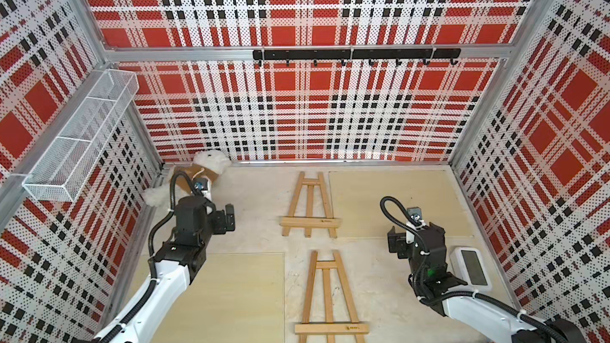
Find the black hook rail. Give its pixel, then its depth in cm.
(370, 54), 90.1 cm
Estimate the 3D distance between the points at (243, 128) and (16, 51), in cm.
65.2
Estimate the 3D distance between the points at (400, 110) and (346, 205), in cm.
39.2
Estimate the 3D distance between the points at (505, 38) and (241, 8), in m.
0.76
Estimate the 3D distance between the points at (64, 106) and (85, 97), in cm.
5.3
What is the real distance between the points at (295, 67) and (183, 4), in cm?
34.8
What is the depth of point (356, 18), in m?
0.86
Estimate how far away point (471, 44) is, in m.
0.91
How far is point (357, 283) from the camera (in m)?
0.92
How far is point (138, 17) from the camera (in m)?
0.85
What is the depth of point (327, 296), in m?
0.89
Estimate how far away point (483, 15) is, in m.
0.85
